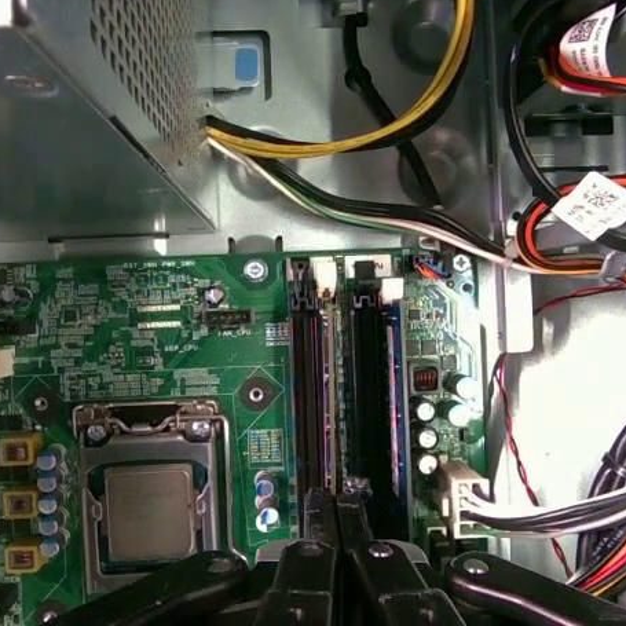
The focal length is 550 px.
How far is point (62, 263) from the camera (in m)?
0.190
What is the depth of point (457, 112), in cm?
20.4
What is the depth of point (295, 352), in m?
0.190
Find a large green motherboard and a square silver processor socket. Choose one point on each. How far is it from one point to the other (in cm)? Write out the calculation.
Large green motherboard: pixel (83, 423), depth ≈ 18.7 cm
Square silver processor socket: pixel (150, 498), depth ≈ 18.5 cm
Offset in the image plane ≈ 3.5 cm
Depth offset = 18.7 - 18.5 = 0.2 cm
Distance = √(offset in the image plane² + depth offset²) = √(3.5² + 0.2²) = 3.5 cm
